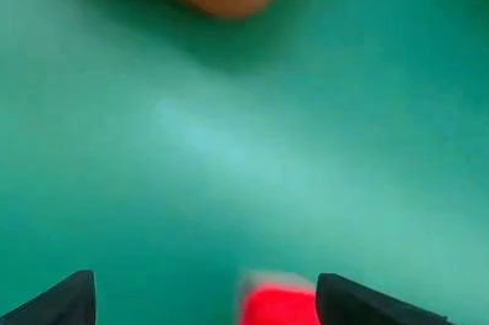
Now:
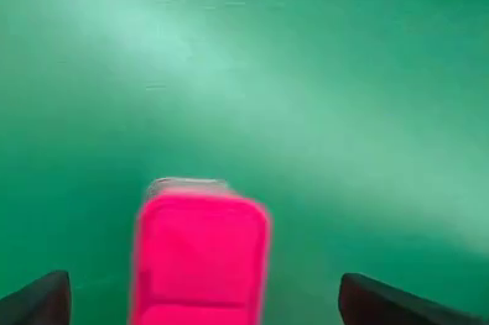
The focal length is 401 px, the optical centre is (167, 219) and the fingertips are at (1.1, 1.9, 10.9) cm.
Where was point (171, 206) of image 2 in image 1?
[272, 297]
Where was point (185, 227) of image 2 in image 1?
[283, 317]
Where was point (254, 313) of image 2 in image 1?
out of view
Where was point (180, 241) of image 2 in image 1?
out of view
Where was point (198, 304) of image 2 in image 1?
out of view
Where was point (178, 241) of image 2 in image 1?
out of view
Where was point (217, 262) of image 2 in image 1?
out of view
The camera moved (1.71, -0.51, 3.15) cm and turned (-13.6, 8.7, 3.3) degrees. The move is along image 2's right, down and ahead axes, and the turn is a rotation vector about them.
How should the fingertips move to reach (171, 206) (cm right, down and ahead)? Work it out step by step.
Match in image 1: (272, 297)
Lens distortion: small
With the camera's turn undone = (272, 297) rotated by (13.6, -8.7, -3.3) degrees = (209, 196)
Parallax in x = 209 - 171 = 38 px
Pixels from centre = 209 - 167 = 42 px
Depth = (focal length * move right - pixels from centre * move ahead) / parallax = (401 * 1.71 - 42 * 3.15) / 38 = (685.71 - 132.3) / 38 = 553.41 / 38 = 14.6 cm
Right of the camera = (x - centre x) * depth / focal length = (171 - 167) * 14.6 / 401 = 0.1 cm
Down from the camera = (y - centre y) * depth / focal length = (206 - 219) * 14.6 / 401 = -0.5 cm
From the fingertips = (right, down, depth) - fingertips = (0.1, -0.5, 14.6) - (1.1, 1.9, 10.9) = (-1.0, -2.4, 3.7) cm
Is that point where the fingertips would close? no
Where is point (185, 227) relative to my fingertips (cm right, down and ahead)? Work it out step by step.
Match in image 1: (283, 317)
Lens distortion: small
With the camera's turn undone = (283, 317) rotated by (13.6, -8.7, -3.3) degrees = (219, 214)
Parallax in x = 219 - 185 = 34 px
Pixels from centre = 219 - 167 = 52 px
Depth = (focal length * move right - pixels from centre * move ahead) / parallax = (401 * 1.71 - 52 * 3.15) / 34 = (685.71 - 163.8) / 34 = 521.91 / 34 = 15.4 cm
Right of the camera = (x - centre x) * depth / focal length = (185 - 167) * 15.4 / 401 = 0.7 cm
Down from the camera = (y - centre y) * depth / focal length = (227 - 219) * 15.4 / 401 = 0.3 cm
From the fingertips = (right, down, depth) - fingertips = (0.7, 0.3, 15.4) - (1.1, 1.9, 10.9) = (-0.4, -1.6, 4.5) cm
Is that point where the fingertips would close? no
